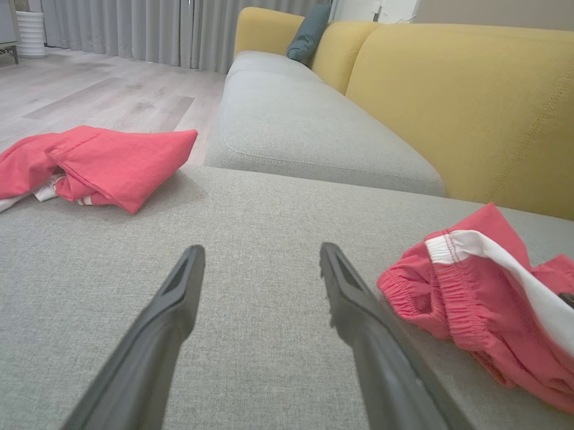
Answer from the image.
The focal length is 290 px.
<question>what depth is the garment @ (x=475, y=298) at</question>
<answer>Measured from the camera, the garment @ (x=475, y=298) is 20.1 centimeters away.</answer>
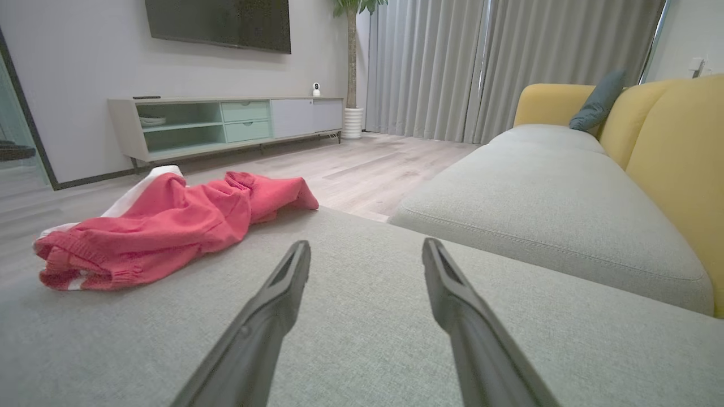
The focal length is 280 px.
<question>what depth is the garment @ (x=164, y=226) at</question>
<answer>Measured from the camera, the garment @ (x=164, y=226) is 30.4 centimeters away.</answer>
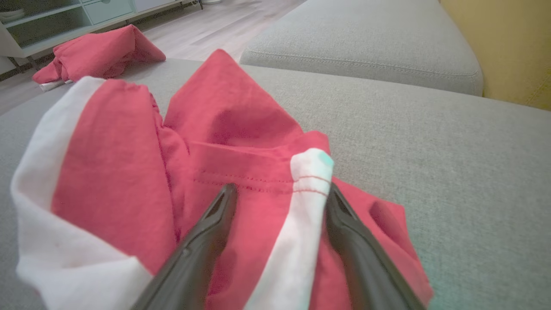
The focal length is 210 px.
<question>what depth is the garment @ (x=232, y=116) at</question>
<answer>Measured from the camera, the garment @ (x=232, y=116) is 12.2 centimeters away.</answer>
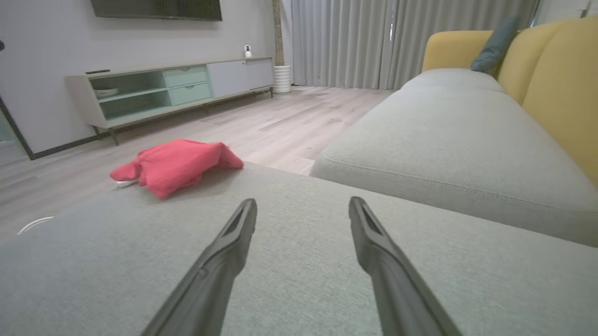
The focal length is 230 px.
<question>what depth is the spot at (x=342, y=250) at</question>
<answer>Measured from the camera, the spot at (x=342, y=250) is 22.9 centimeters away.</answer>
